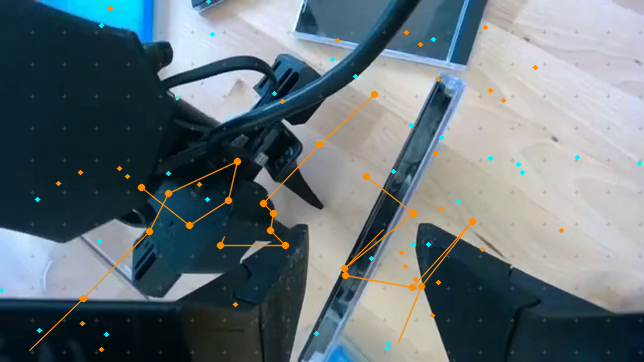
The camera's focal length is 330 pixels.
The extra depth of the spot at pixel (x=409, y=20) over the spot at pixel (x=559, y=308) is 199 mm.
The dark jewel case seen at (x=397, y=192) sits 121 mm from the camera.
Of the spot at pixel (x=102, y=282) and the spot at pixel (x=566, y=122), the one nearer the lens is the spot at pixel (x=566, y=122).
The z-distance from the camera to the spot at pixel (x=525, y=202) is 233 mm.
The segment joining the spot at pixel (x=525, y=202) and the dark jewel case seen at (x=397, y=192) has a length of 163 mm.
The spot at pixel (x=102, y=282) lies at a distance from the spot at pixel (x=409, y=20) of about 380 mm.
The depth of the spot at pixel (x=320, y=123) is 274 mm.
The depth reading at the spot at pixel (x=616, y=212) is 219 mm.
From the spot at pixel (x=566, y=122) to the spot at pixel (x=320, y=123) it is 180 mm.
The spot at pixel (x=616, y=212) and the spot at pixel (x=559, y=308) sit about 227 mm from each other.
